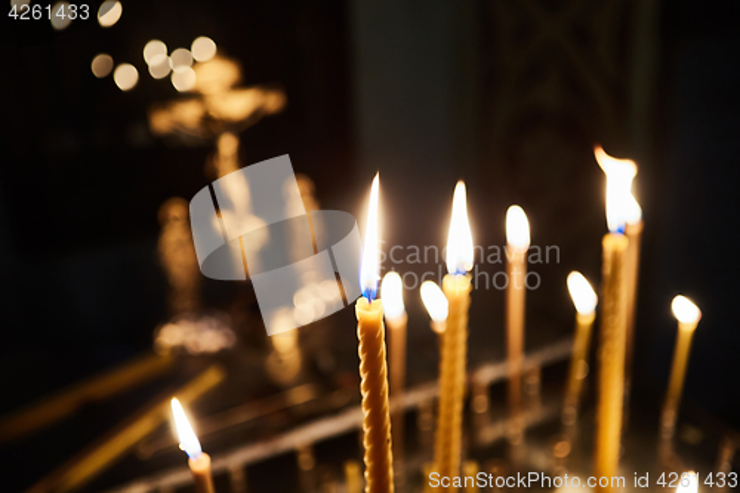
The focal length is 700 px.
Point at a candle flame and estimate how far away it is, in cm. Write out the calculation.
Position in the image: (370, 247)
Opposite edges: (367, 299), (375, 175)
Size in pixels = sqrt((375 - 367)^2 + (299 - 175)^2) = 124 px
Actual size ≈ 3.5 cm
Distance = focal length * actual size / size in pixels = 700 * 3.5 / 124 = 19.8 cm
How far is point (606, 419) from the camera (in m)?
0.251
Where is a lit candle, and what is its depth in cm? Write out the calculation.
Position in the image: (611, 320)
Opposite edges: (606, 489), (620, 160)
Size in pixels = sqrt((620 - 606)^2 + (489 - 160)^2) = 329 px
Actual size ≈ 11.6 cm
Distance = focal length * actual size / size in pixels = 700 * 11.6 / 329 = 24.7 cm
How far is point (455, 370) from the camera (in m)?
0.223
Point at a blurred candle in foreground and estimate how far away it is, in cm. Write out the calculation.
Position in the image: (455, 341)
Opposite edges: (446, 489), (461, 181)
Size in pixels = sqrt((461 - 446)^2 + (489 - 181)^2) = 308 px
Actual size ≈ 9.9 cm
Distance = focal length * actual size / size in pixels = 700 * 9.9 / 308 = 22.5 cm
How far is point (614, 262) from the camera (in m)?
0.237
